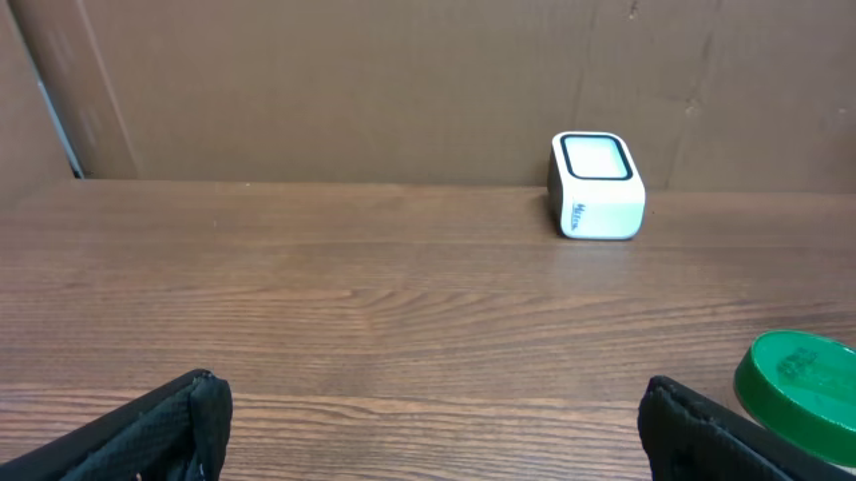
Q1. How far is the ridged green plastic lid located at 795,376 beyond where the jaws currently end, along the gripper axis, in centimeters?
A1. 9.2 centimeters.

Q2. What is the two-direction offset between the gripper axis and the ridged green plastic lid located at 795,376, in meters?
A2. Right: 0.182 meters and down: 0.081 meters.

